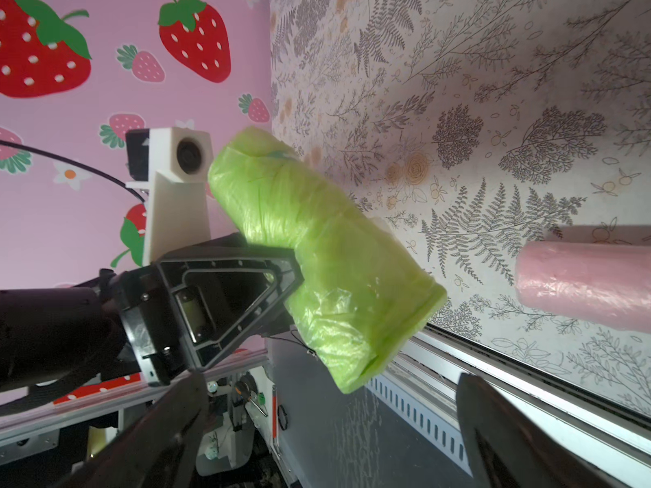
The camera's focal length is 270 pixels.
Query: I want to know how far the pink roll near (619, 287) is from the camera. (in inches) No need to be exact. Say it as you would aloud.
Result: Seven inches.
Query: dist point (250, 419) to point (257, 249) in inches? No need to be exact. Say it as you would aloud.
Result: Fifty-three inches.
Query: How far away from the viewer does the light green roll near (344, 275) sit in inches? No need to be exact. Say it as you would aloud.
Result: Four inches.
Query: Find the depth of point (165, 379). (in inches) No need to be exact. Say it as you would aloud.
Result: Six inches.
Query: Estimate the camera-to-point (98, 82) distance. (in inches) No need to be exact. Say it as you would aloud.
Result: Twenty-four inches.
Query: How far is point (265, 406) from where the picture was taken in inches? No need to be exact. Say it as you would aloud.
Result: Thirty-six inches.
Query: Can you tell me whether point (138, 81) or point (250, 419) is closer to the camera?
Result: Point (138, 81).
